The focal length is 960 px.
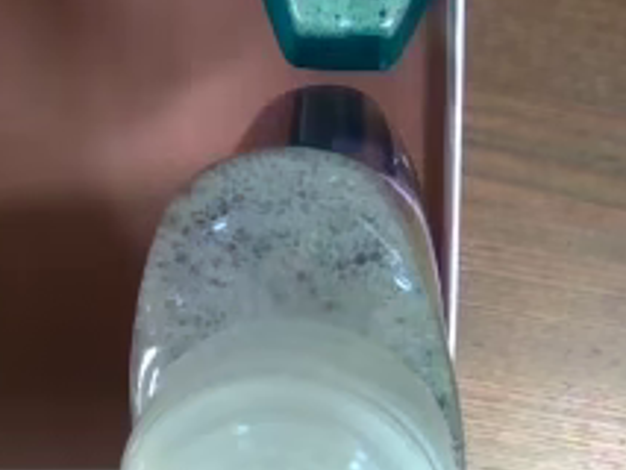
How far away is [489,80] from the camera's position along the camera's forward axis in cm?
31.6

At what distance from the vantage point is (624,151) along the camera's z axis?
0.324m

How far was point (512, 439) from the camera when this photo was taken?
34.9 cm

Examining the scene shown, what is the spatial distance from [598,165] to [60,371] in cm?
19.5

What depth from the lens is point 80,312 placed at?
12.93 inches

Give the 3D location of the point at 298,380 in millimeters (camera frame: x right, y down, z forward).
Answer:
(-2, 17, 113)

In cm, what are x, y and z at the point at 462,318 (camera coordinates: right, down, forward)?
(5.0, 2.9, 33.6)

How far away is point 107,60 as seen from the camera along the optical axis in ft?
1.012

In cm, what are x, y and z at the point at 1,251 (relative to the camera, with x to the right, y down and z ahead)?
(-10.9, 0.6, 32.2)

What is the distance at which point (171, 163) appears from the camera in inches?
12.53

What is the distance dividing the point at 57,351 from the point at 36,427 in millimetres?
35

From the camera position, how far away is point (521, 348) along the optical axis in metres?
0.340

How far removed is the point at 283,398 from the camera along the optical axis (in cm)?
11.1

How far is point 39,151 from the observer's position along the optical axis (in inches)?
12.39
